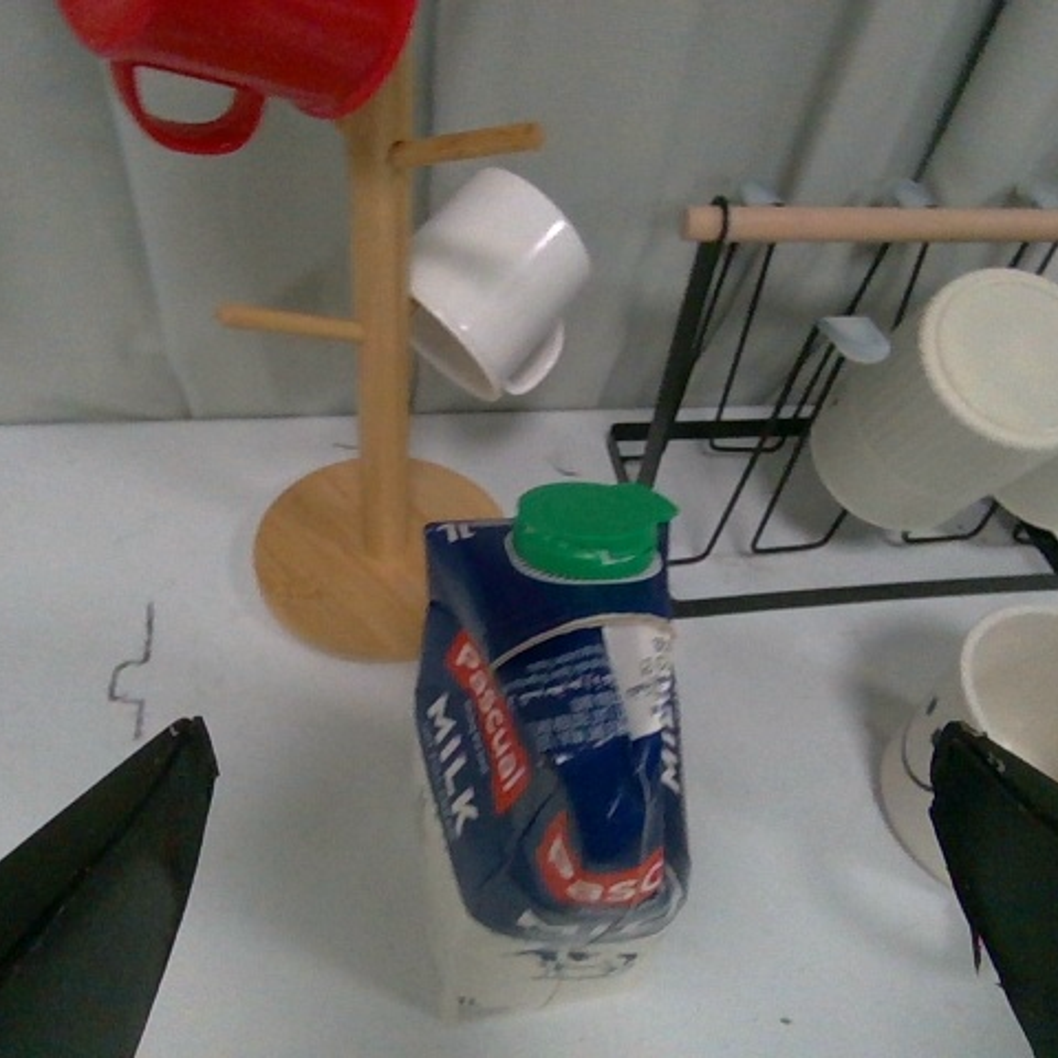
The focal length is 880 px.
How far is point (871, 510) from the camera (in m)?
0.387
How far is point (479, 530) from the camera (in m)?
0.199
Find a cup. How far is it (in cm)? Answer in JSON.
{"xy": [499, 254], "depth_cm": 33.4}
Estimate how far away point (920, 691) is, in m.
0.407
